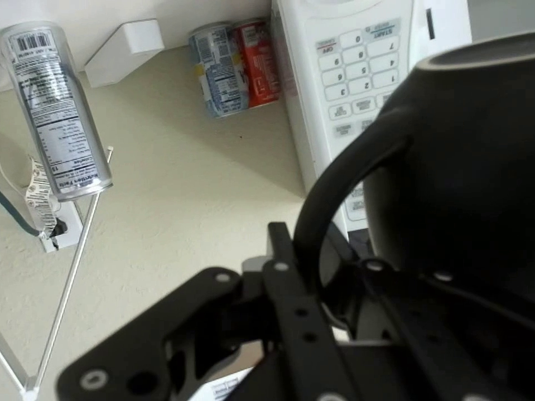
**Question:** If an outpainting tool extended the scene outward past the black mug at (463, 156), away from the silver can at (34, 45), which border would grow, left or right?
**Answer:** right

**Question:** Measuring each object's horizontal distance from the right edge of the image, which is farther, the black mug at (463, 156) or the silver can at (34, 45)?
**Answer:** the silver can

